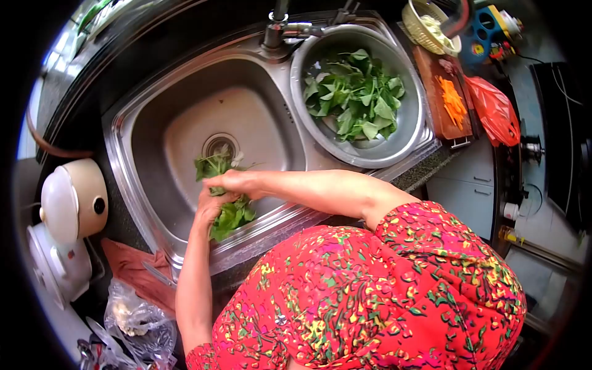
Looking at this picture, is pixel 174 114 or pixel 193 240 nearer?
pixel 193 240

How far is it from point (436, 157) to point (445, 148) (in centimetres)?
5.6

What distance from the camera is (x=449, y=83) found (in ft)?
1.196

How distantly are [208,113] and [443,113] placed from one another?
660mm

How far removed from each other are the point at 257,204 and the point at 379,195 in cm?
34.1

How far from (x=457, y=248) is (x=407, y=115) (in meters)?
0.430

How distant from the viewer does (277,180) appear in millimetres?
307

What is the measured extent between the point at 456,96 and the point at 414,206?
0.460 metres

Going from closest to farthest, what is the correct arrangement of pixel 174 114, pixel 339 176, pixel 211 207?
1. pixel 339 176
2. pixel 211 207
3. pixel 174 114

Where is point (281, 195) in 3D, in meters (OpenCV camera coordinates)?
(-0.041, 0.014, 0.318)

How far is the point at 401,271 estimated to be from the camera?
13.1cm

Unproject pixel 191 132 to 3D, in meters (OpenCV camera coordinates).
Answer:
(-0.320, -0.152, 0.444)

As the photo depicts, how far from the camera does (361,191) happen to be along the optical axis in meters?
0.257

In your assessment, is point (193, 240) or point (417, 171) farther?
point (417, 171)

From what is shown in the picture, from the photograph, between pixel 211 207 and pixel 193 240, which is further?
pixel 211 207

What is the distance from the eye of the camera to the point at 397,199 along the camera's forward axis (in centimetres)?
24.2

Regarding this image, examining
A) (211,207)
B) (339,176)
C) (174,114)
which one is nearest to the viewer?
(339,176)

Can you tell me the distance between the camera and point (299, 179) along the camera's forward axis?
294mm

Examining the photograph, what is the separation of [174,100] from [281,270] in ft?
1.669

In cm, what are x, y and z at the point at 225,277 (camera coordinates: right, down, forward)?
(-17.3, 19.5, 35.0)

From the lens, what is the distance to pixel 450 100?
1.227 ft

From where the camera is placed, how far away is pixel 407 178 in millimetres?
420

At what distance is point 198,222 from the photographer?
0.309 meters
